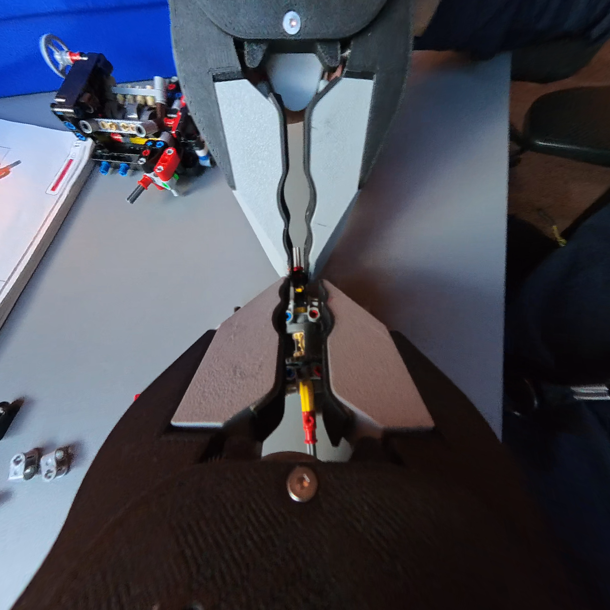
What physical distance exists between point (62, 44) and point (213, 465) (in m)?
0.298

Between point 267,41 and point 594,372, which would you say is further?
point 594,372

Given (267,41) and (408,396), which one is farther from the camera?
(267,41)

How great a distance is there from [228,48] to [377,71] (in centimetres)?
5.8

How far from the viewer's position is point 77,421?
0.515 ft

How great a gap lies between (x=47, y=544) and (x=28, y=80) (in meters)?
0.348

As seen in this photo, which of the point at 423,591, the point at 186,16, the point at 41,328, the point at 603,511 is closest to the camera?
the point at 423,591

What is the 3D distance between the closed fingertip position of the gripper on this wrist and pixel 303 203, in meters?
0.079

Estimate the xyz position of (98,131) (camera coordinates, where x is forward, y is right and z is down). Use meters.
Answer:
(0.192, -0.156, -0.130)

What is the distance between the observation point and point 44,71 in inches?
8.52

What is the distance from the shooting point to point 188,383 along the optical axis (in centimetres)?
7.5

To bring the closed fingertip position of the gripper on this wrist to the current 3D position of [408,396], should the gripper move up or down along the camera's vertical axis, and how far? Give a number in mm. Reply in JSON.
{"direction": "down", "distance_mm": 40}

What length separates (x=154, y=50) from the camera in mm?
215

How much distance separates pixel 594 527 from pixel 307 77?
10.73 inches

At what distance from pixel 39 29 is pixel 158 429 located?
31.4 cm

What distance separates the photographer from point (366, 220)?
194mm

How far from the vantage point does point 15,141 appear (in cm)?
21.3

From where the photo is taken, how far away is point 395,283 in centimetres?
18.0

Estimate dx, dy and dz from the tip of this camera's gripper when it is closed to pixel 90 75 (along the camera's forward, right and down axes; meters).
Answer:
(0.021, -0.145, -0.140)

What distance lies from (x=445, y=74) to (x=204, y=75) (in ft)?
0.813

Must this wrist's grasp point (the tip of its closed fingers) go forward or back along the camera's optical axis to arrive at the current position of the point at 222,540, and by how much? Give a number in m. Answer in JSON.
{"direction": "back", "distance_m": 0.109}

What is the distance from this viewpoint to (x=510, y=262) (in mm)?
280

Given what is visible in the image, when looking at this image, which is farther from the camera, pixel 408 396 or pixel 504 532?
pixel 408 396

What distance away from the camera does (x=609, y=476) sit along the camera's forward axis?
0.132m

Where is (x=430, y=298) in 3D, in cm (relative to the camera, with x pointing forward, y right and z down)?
(17.7, 8.7, -0.5)

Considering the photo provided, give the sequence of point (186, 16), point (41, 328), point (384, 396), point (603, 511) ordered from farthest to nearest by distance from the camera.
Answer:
point (41, 328) > point (603, 511) > point (186, 16) > point (384, 396)

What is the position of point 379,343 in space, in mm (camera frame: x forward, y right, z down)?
(89, 26, 13)
